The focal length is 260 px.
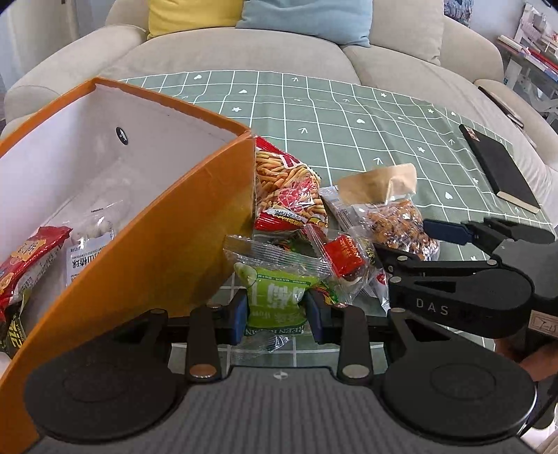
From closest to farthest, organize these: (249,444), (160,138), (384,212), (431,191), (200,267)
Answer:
(249,444)
(200,267)
(160,138)
(384,212)
(431,191)

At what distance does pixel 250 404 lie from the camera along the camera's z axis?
0.161 ft

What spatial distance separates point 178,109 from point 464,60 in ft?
4.323

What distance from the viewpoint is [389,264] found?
16.8cm

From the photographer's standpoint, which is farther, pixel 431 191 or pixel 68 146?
pixel 431 191

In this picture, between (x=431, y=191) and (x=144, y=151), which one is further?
(x=431, y=191)

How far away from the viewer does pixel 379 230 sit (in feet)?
0.673

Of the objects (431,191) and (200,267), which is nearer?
(200,267)

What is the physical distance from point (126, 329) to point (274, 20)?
35.06 inches

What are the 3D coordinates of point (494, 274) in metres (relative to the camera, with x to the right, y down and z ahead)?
(0.122, 0.023, 0.110)

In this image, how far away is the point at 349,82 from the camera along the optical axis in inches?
18.54

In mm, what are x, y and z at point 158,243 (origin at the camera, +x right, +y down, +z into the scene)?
(-53, 4, 104)

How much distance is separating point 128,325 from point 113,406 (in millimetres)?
43

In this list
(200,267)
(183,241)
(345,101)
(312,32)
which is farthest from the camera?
(312,32)

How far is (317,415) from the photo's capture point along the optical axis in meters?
0.045

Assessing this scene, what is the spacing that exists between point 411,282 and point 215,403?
12.1 centimetres

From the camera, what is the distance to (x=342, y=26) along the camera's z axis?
0.614 metres

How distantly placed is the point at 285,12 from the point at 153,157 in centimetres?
75.0

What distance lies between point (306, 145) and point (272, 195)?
0.149 meters

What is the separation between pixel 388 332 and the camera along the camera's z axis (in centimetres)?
8.5

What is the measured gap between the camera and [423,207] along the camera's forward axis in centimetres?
26.7

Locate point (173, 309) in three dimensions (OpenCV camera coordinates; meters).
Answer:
(-0.063, 0.045, 0.141)

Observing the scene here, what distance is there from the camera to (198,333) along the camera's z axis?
0.260 ft
